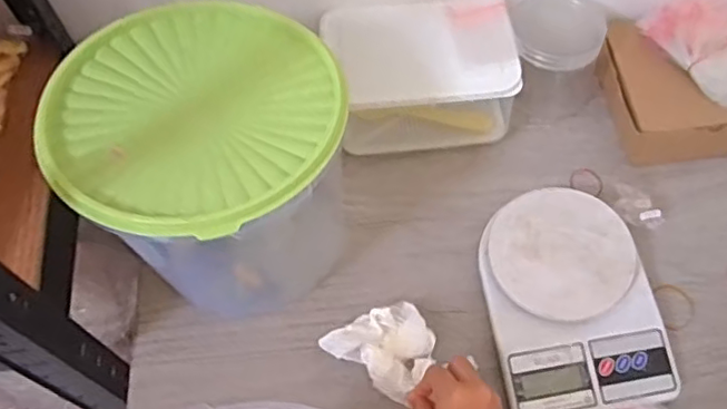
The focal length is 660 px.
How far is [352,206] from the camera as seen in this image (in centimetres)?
66.3

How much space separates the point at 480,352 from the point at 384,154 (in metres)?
0.250

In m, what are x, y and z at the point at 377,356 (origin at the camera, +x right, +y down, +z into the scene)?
(0.015, 0.130, 0.565)

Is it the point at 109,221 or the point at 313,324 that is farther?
the point at 313,324

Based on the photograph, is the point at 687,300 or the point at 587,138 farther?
the point at 587,138

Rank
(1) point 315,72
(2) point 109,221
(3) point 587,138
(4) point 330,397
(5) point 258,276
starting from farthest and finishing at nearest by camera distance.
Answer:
(3) point 587,138
(5) point 258,276
(4) point 330,397
(1) point 315,72
(2) point 109,221

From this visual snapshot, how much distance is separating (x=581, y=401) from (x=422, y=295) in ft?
0.563

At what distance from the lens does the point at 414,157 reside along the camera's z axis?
0.712 metres

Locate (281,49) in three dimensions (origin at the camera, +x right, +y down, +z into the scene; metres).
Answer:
(-0.060, -0.120, 0.540)

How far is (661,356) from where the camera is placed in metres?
0.538

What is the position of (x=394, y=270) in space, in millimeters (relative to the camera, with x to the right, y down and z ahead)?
(32, 62, 625)

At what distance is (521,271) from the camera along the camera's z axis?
57.5 centimetres

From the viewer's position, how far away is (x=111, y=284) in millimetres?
870

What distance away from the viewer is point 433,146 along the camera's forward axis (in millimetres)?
713

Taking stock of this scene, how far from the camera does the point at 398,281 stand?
619mm

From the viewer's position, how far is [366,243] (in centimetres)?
64.2

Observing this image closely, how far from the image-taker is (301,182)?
464mm

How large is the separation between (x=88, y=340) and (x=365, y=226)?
25.7 cm

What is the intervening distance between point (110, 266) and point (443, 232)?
1.444 ft

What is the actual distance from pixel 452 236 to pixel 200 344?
248 mm

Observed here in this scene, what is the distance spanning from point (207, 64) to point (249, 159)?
0.351 feet

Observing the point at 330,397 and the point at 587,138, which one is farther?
the point at 587,138

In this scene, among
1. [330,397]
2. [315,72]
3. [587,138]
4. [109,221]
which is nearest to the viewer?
[109,221]
